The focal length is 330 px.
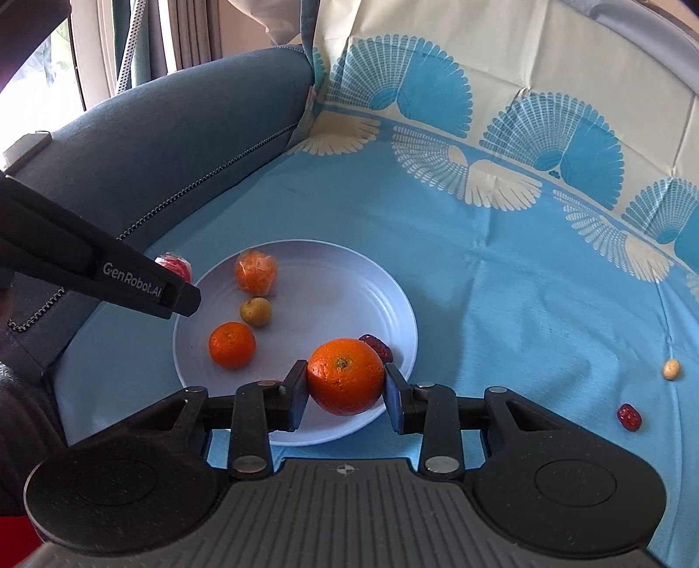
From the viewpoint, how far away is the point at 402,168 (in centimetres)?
47.8

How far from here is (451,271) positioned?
340 mm

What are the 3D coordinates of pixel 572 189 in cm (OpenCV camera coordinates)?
(39.5, -18.0, 45.4)

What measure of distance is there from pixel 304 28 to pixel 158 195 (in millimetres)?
446

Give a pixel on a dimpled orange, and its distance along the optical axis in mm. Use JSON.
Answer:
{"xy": [344, 377], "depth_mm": 124}

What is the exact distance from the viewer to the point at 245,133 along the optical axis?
418 millimetres

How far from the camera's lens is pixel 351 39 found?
44.6 centimetres

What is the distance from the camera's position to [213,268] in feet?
0.94

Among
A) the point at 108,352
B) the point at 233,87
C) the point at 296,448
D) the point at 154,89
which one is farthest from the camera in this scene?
the point at 233,87

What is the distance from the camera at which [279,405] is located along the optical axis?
9.5cm

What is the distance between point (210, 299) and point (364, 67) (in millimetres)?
470

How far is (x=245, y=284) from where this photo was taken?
11.04 inches

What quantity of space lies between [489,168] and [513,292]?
0.27 metres

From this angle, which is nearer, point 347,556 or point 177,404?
point 347,556

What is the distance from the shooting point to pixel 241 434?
0.07 meters

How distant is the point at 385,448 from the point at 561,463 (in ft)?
0.60

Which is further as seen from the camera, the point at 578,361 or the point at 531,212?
the point at 531,212

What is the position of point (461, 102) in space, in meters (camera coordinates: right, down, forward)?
(0.192, -0.320, 0.458)

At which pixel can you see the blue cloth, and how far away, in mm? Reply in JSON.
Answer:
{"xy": [503, 297], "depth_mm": 319}
